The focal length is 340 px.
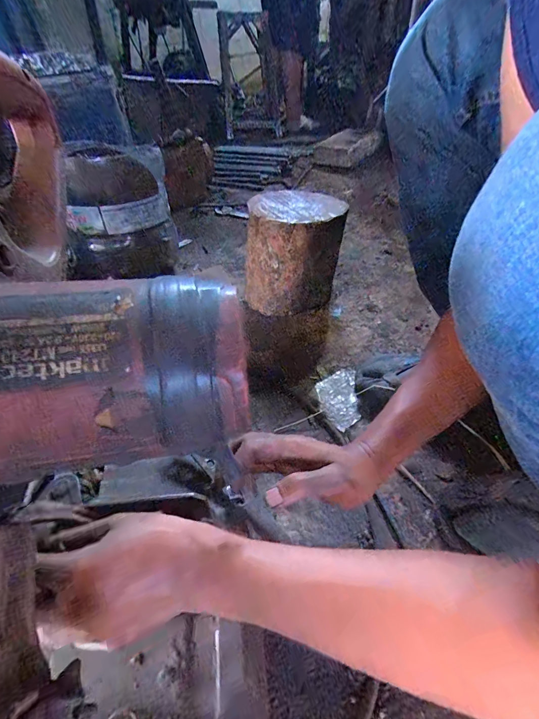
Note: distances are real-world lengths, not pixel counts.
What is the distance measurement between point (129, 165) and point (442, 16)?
64.2 cm

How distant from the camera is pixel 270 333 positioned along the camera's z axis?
69.0 cm

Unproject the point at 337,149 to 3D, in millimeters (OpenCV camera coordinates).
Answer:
(288, -891, 1434)

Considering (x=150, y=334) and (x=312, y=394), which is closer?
(x=150, y=334)

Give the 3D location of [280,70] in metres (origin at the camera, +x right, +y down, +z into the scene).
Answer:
(0.066, -1.680, 1.971)

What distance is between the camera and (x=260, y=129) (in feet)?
6.42

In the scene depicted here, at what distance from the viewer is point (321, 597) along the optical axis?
0.687ft

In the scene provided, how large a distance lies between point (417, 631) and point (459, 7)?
1.555 feet

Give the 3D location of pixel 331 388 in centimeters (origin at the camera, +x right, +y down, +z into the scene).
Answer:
(10.2, 4.7, 55.3)

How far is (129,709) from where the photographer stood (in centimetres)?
24.9

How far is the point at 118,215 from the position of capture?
707mm

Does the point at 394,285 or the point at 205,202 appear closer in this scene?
the point at 394,285

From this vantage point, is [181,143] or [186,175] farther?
[186,175]

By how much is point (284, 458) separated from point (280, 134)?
6.982ft

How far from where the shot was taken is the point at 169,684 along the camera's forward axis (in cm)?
26.0

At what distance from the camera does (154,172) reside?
0.78 m

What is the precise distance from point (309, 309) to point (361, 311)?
11.2cm

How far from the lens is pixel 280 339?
26.47 inches

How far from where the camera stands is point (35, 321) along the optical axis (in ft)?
0.51

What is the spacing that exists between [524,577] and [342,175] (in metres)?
1.47

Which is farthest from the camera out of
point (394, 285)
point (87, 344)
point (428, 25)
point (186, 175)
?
point (186, 175)

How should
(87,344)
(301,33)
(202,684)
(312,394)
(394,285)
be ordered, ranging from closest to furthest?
(87,344) < (202,684) < (312,394) < (394,285) < (301,33)

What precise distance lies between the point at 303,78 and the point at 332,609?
266.0cm
